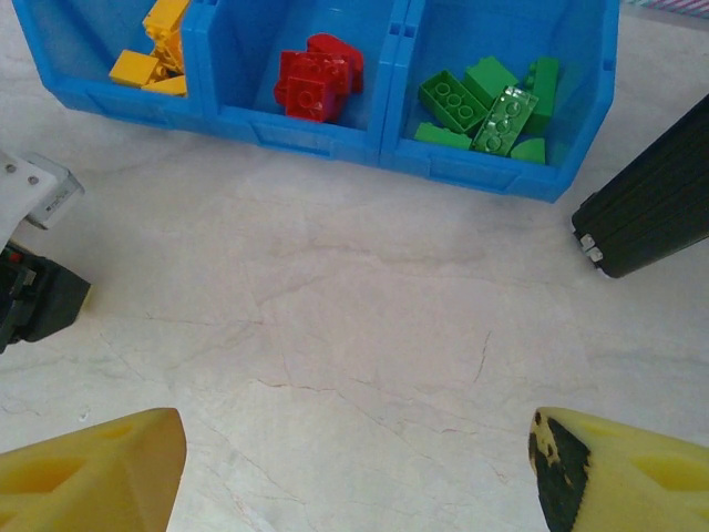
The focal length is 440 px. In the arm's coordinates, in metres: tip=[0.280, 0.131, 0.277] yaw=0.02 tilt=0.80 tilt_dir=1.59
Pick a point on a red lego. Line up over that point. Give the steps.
Red lego: pixel (324, 43)
Where the gripper would land: (353, 425)
Gap right in the image ≈ -0.026 m
Gap up in the image ≈ 0.340 m
Image right, in the arm's axes = (cos(yaw), sin(yaw)) = (cos(0.02), sin(0.02)) = (1.000, 0.020)
Image up, in the arm's axes = (-sin(yaw), cos(yaw)) = (-0.020, 1.000)
Move = gap right × image right + gap up × image up = -0.026 × (1.000, 0.020) + 0.340 × (-0.020, 1.000) = (-0.033, 0.339) m
Goal = tip + move = (0.280, 0.131) + (-0.033, 0.339) = (0.247, 0.470) m
Distance to move = √((-0.033)² + 0.339²) = 0.341 m
Lined up before the move (within 0.02 m)? 0.341 ≥ 0.02, so no
